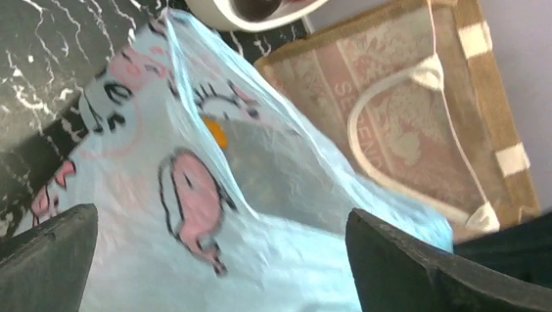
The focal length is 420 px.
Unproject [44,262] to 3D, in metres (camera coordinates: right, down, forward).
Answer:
(-0.059, 0.027, 0.101)

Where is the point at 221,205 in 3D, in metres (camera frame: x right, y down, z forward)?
(-0.026, 0.024, 0.200)

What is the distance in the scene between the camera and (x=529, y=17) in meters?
0.571

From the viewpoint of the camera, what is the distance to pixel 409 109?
0.523m

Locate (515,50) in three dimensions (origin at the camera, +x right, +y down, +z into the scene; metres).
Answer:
(0.314, -0.140, 0.600)

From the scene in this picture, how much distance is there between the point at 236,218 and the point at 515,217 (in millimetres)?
517

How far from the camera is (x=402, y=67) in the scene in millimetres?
498

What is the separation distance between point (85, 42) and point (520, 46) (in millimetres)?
550

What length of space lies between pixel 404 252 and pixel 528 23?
1.913 ft

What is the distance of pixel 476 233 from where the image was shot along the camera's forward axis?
525mm

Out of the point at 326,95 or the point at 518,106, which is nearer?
the point at 326,95

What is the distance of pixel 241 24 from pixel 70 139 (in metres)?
0.236

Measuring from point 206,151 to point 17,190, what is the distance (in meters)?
0.302

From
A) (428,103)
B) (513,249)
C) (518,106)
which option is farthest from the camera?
(518,106)

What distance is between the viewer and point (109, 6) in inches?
18.69

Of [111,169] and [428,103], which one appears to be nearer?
[111,169]

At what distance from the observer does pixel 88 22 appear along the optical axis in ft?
1.500

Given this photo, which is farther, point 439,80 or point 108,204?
point 439,80

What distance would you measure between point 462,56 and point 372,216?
50.2cm

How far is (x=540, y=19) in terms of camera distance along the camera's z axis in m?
0.566

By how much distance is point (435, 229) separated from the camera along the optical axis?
25.5 cm

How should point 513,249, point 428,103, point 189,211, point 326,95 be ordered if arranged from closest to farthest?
point 189,211, point 513,249, point 428,103, point 326,95

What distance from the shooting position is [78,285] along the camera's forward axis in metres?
0.126
